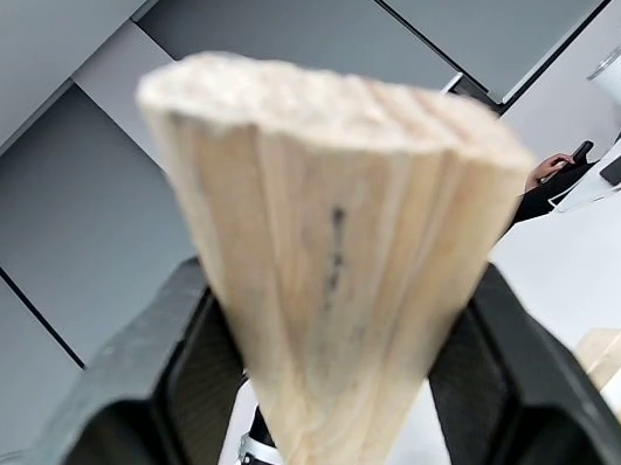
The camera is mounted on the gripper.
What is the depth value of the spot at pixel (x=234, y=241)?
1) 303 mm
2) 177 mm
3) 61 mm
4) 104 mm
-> 3) 61 mm
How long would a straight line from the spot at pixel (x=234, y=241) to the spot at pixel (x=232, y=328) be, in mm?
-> 21 mm
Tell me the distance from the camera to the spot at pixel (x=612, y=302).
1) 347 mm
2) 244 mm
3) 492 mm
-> 1) 347 mm
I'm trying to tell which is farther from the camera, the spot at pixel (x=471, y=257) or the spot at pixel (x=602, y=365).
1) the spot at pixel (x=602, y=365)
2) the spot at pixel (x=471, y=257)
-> 1) the spot at pixel (x=602, y=365)
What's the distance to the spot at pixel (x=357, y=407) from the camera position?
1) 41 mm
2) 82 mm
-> 2) 82 mm
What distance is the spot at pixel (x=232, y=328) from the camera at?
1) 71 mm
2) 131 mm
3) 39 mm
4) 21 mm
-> 1) 71 mm
